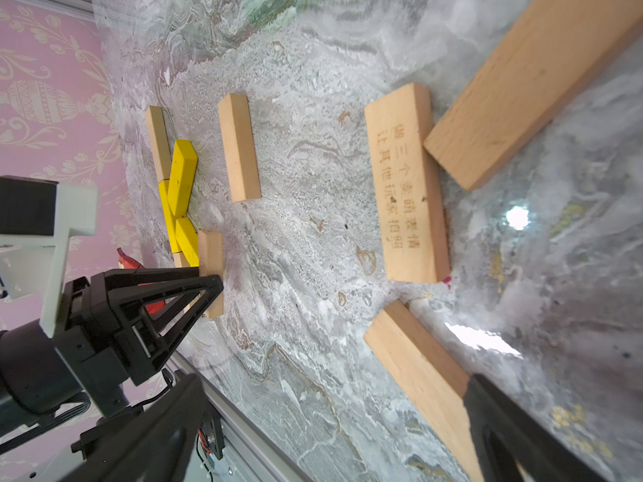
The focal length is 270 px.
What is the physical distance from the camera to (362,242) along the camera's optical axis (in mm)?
153

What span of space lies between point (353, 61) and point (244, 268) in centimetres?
19.2

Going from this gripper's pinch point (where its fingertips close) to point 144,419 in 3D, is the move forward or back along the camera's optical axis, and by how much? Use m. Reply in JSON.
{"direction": "back", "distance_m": 0.021}

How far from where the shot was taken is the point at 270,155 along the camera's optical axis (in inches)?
7.96

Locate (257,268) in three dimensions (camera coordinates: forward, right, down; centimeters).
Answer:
(24.7, -5.7, 2.3)

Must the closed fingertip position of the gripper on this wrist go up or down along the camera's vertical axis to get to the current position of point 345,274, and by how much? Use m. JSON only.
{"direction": "up", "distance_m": 0.030}

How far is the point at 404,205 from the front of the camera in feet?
0.372

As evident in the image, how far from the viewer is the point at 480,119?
88 mm

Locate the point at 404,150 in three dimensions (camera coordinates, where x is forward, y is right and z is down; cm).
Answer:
(10.9, 3.4, -3.5)

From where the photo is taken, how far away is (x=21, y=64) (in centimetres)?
55.4

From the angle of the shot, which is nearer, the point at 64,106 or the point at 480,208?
the point at 480,208

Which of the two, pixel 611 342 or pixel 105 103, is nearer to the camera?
pixel 611 342

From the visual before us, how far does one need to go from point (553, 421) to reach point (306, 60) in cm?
19.8

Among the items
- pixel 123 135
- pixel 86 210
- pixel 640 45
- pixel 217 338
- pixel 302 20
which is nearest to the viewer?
pixel 640 45

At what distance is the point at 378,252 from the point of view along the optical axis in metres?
0.146

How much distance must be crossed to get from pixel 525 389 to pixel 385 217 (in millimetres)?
84

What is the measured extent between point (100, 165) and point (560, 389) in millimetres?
829

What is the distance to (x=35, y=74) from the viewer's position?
1.863 ft

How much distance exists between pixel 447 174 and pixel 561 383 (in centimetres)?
8.3

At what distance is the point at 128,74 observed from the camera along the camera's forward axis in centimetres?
45.8

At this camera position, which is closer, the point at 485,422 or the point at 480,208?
the point at 485,422

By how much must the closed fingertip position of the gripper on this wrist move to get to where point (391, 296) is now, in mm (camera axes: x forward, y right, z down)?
(49, 34, -21)

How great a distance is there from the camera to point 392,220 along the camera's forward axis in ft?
0.391

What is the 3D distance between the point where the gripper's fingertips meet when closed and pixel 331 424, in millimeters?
134

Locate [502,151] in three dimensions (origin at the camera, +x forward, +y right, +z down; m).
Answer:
(0.085, 0.059, -0.027)

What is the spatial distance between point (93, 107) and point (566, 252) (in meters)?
0.854

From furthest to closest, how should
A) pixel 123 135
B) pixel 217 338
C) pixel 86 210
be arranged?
pixel 123 135 → pixel 217 338 → pixel 86 210
